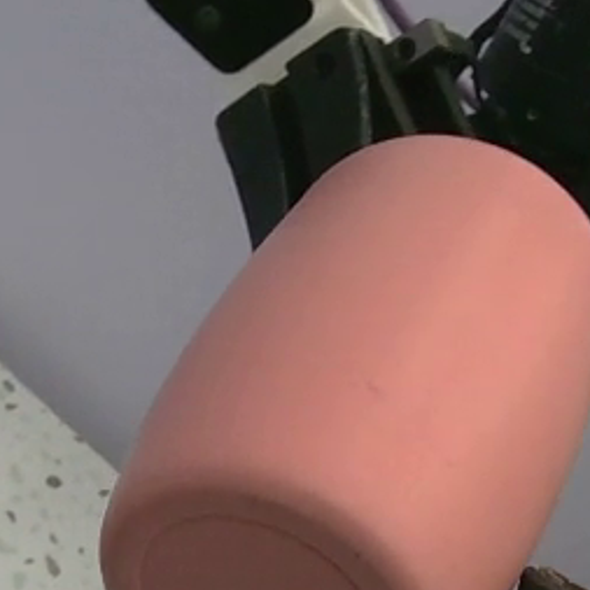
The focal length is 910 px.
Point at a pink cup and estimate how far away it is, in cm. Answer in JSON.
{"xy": [343, 476], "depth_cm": 11.5}
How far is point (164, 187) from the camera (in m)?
0.846
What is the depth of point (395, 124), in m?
0.250
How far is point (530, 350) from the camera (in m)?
0.142
